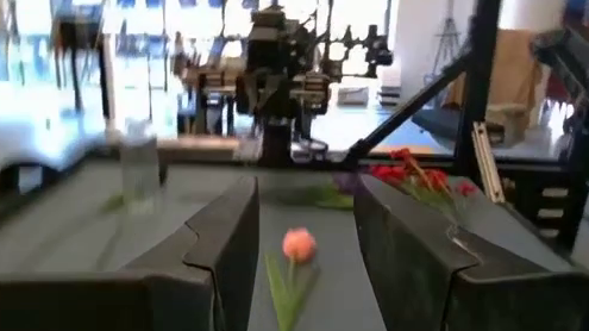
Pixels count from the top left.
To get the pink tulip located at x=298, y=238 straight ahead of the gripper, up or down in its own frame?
down
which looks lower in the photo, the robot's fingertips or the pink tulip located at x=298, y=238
the pink tulip located at x=298, y=238
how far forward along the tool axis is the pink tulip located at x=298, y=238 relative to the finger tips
28.9 cm
